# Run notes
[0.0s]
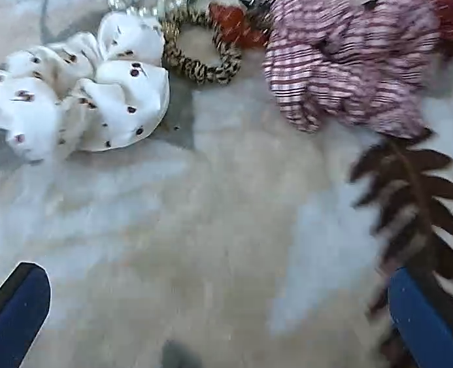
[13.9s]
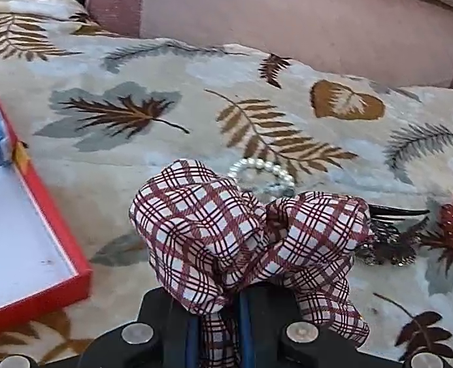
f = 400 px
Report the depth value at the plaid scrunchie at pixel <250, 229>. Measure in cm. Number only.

9.0

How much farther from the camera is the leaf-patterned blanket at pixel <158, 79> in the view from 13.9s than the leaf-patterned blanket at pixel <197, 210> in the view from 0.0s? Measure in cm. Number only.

32.4

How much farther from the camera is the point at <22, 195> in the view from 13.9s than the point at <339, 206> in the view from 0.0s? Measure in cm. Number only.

12.3

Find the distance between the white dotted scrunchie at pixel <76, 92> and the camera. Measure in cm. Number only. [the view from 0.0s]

15.8

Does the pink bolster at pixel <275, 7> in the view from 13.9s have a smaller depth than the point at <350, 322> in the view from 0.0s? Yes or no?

no

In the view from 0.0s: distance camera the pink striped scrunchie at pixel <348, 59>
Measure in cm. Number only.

17.0

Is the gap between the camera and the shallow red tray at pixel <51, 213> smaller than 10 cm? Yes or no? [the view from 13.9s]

no

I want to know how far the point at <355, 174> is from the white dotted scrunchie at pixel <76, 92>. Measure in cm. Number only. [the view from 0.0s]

12.6

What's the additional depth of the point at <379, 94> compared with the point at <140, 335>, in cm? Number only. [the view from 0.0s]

4.3

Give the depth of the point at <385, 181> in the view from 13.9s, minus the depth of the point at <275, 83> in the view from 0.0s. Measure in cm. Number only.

25.2

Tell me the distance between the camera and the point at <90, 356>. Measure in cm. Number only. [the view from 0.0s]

12.2

